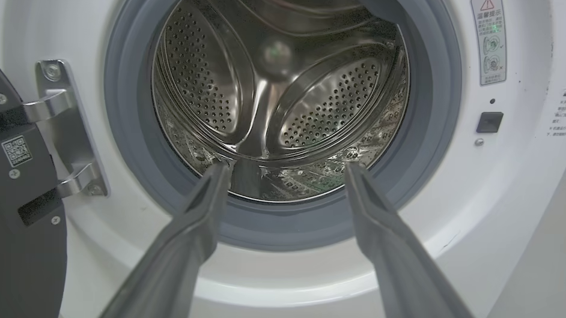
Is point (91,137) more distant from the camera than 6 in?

yep

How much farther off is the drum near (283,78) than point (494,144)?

13.5 in

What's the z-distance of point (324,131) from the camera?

28.0 in

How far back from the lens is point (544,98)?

10.2 in

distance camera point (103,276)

13.9 in

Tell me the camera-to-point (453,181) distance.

12.8 in

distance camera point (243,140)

28.3 in

